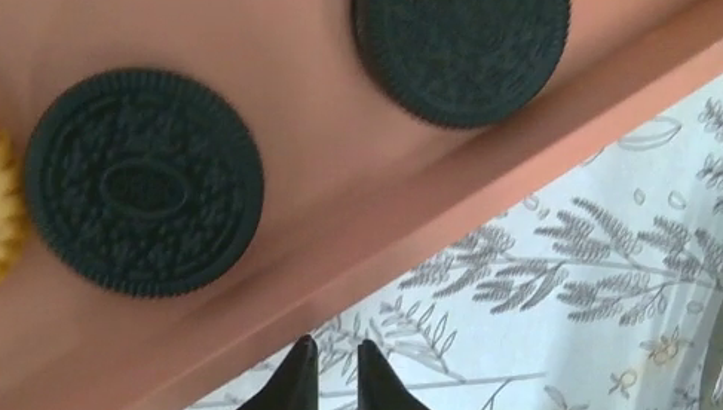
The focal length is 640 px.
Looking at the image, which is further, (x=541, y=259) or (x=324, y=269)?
(x=541, y=259)

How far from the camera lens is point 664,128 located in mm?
190

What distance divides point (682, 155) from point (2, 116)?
7.18 inches

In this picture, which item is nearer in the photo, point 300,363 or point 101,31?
point 300,363

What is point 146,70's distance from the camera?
0.444 ft

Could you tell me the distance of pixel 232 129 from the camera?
0.468ft

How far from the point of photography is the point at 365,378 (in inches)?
4.60

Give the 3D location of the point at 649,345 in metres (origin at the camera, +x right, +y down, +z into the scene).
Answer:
(0.091, 0.045, 0.200)

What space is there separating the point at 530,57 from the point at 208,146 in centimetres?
7.5

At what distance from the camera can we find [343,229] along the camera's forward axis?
0.162 m

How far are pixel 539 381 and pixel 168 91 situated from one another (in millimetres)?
136

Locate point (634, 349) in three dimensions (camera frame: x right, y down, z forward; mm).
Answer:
(86, 46, 199)

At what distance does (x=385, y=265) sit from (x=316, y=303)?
0.019 meters

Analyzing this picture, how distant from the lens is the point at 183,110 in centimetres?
13.9

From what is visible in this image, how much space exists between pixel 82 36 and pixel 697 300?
7.50 inches

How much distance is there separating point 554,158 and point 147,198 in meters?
0.094

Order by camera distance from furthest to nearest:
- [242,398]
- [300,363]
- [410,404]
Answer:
[242,398] → [300,363] → [410,404]

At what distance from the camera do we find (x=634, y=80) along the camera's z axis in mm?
156

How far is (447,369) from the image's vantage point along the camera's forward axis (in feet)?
0.609

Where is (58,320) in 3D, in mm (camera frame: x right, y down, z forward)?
(-75, 28, 153)

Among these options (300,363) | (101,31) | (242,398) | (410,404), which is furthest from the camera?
(242,398)

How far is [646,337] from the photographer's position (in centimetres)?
19.9

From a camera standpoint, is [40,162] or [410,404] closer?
[410,404]
